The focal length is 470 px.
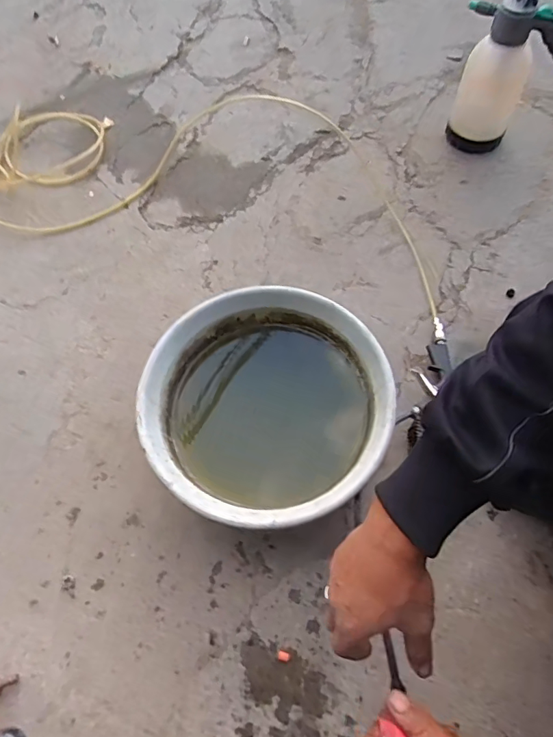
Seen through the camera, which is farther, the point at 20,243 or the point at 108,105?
the point at 108,105

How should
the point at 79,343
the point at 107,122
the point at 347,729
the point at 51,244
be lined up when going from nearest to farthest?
the point at 347,729 < the point at 79,343 < the point at 51,244 < the point at 107,122

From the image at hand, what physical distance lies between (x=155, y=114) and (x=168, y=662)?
115.8 cm

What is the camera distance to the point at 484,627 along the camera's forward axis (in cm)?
66.4

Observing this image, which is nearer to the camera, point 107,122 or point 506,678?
point 506,678

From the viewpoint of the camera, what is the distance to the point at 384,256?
0.950 m

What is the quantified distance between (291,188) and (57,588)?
0.883 m

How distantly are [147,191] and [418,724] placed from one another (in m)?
1.045

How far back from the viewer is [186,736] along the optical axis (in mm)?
628

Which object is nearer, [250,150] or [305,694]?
[305,694]

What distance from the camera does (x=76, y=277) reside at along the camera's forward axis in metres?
0.964

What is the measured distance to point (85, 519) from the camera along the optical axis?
29.88 inches

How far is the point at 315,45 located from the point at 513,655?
1427mm

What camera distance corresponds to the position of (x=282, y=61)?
1.213m

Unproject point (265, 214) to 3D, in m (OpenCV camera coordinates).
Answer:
(-0.024, -0.333, 1.004)

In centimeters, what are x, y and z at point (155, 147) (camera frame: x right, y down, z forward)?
(-29.6, -54.0, 113.4)

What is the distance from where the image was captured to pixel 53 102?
1160mm

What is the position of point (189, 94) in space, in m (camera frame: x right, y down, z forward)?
(-0.222, -0.700, 1.186)

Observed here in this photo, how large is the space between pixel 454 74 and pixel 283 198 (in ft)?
1.964

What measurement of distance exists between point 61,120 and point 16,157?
0.463ft

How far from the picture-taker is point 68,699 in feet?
2.151

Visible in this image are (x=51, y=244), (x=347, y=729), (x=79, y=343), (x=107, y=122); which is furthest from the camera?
(x=107, y=122)

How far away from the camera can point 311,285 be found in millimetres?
922
